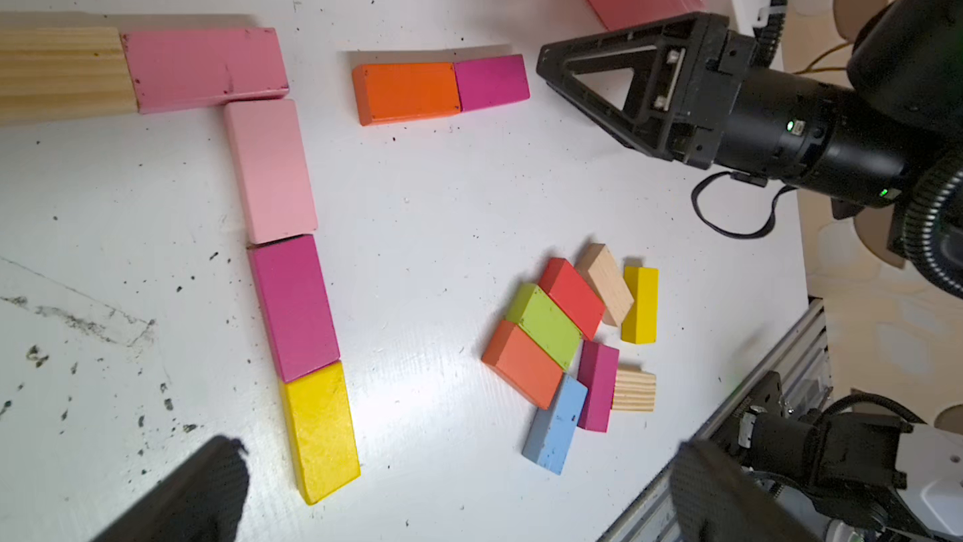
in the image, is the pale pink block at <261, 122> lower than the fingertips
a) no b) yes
a)
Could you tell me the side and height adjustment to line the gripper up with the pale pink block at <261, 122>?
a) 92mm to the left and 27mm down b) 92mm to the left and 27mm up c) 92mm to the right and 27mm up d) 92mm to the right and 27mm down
b)
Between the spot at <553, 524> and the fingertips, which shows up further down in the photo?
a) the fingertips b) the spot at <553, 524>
b)
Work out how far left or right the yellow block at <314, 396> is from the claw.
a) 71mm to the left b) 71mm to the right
a)
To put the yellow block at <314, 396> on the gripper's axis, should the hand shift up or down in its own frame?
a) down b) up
a)
